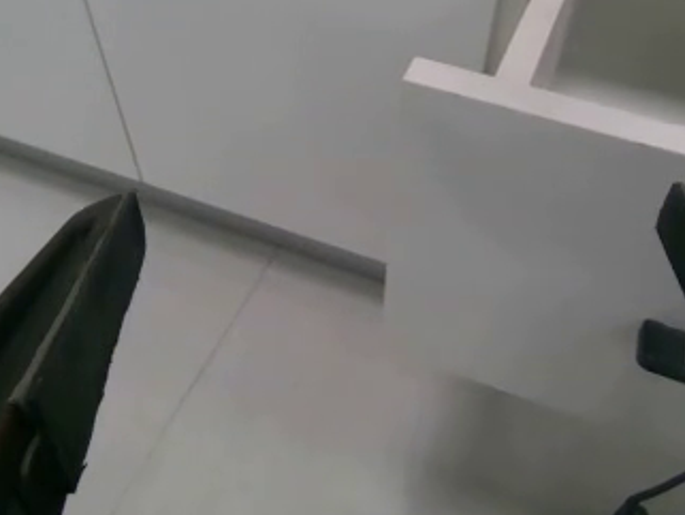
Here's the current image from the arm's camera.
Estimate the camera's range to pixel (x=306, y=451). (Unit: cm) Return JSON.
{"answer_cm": 75.8}
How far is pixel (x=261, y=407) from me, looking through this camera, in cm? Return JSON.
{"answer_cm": 78.8}
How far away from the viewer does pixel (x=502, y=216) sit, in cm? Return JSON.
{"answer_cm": 33.3}
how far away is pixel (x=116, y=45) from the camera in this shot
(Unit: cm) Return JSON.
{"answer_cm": 69.7}
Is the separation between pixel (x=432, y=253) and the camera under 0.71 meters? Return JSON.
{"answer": true}
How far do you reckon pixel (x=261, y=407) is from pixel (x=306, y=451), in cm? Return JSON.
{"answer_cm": 7.2}
